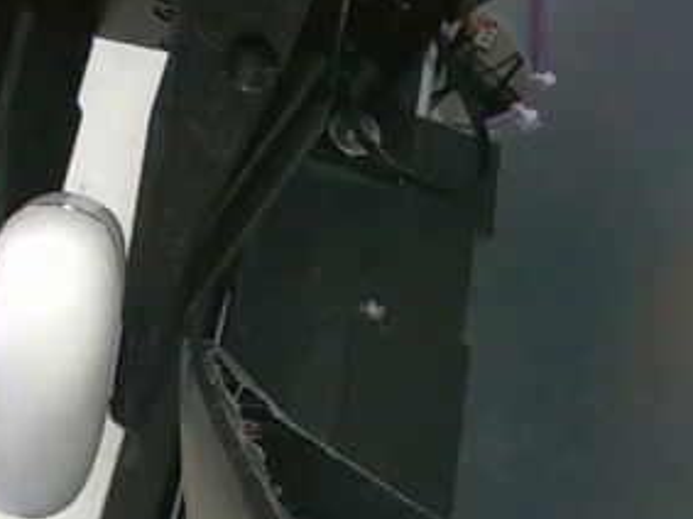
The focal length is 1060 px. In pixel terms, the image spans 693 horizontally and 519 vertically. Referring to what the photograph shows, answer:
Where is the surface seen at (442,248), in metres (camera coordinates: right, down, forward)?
(0.049, -0.006, 0.615)

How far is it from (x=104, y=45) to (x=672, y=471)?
15.28 inches

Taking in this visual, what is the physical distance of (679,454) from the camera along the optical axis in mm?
628

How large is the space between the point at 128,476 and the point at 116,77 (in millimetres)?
227

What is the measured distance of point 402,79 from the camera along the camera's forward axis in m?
0.65

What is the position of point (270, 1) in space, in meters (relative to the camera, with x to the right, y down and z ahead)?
(-0.011, -0.037, 0.153)

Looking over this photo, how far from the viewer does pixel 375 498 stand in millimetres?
93

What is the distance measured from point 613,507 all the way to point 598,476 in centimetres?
1.7

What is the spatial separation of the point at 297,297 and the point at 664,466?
0.22m

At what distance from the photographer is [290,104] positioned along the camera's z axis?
18.9 centimetres

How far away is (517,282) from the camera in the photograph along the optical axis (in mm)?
632

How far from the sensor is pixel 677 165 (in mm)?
720

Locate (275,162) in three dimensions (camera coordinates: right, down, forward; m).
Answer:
(-0.015, -0.020, 0.218)

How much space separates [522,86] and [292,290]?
211 mm

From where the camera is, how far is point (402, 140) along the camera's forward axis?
2.066 feet

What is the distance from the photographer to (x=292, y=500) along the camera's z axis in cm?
9.0

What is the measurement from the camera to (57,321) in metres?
0.16

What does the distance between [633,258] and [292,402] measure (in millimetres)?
242
